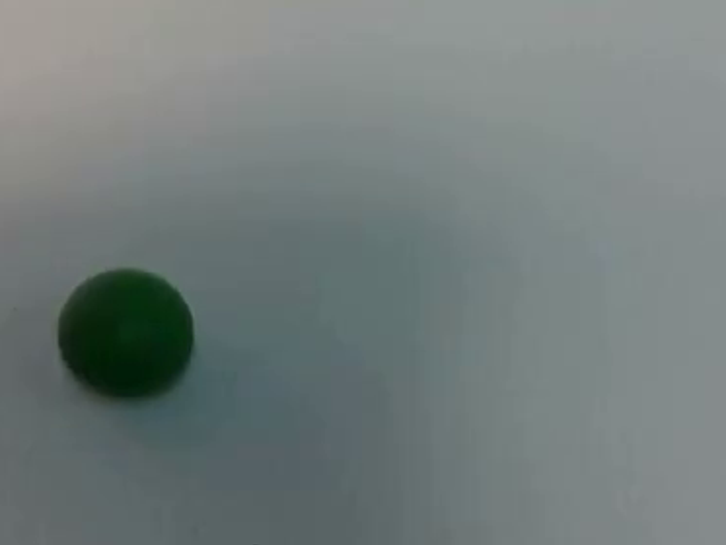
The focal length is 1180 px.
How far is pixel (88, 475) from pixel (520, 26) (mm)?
The distance is about 246 mm.
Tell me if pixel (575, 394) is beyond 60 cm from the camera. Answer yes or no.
No.
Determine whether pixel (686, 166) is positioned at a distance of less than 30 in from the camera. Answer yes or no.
Yes.
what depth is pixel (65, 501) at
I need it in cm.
Estimated at 39.1 cm.
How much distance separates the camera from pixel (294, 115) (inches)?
Pixel (294, 115) sits about 18.5 in away.
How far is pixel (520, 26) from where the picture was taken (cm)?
Looks like 48.7 cm.
